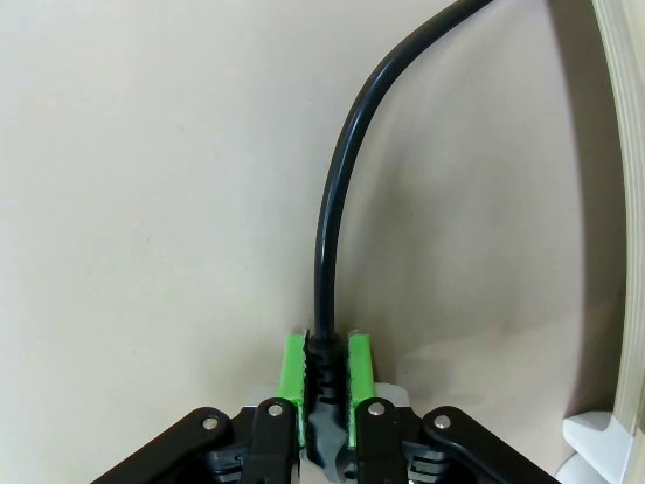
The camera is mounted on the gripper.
How far is the surface at (39, 116) from where the picture was taken? In this image, the depth of the surface at (39, 116) is roughly 6.1 in.
Give me the depth of the surface at (326, 312). Relative to the camera, the surface at (326, 312) sits at a depth of 5.2 in.
What's the z-distance of the surface at (234, 45) from the camera? The surface at (234, 45) lies at roughly 5.6 in from the camera.
What's the depth of the surface at (564, 71) in this frame? The distance from the camera to the surface at (564, 71) is 5.1 in.
When you look at this photo, can you tell me which of the two, the surface at (39, 218) or the surface at (514, 99), is positioned farther away from the camera that took it? Of the surface at (39, 218) and the surface at (514, 99), the one with the larger depth is the surface at (39, 218).
How far off is the surface at (13, 73) from the surface at (326, 312)? The surface at (326, 312) and the surface at (13, 73) sit about 7.2 in from each other.
Need depth of the surface at (13, 73) from the camera. Measured from the camera, the surface at (13, 73) is 6.0 in away.
